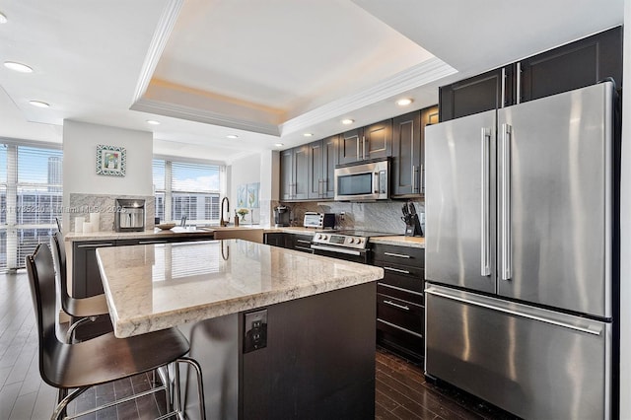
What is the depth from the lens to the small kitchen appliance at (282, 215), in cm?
501.6
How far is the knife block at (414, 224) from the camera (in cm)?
333.2
